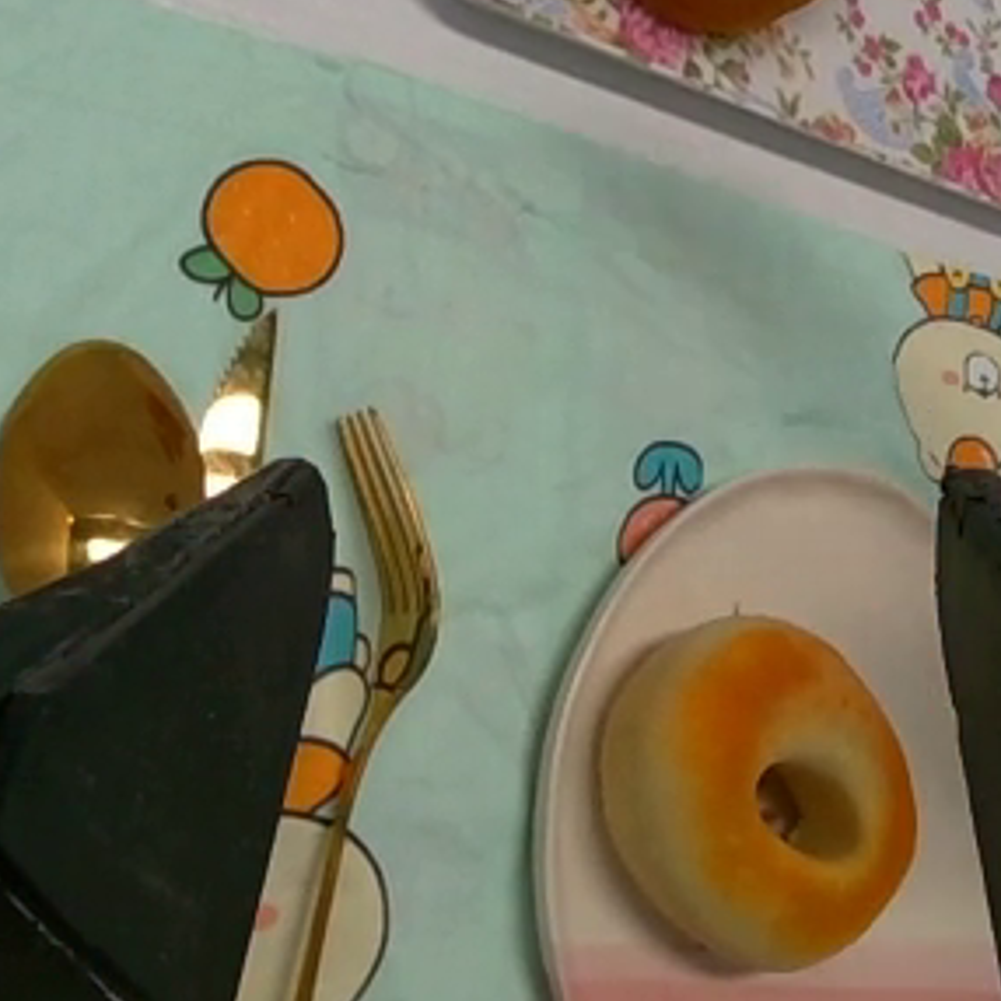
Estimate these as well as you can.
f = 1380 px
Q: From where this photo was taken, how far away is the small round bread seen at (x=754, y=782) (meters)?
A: 0.343
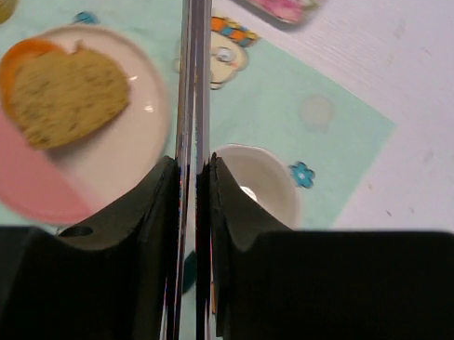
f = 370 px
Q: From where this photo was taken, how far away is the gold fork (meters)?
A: 0.413
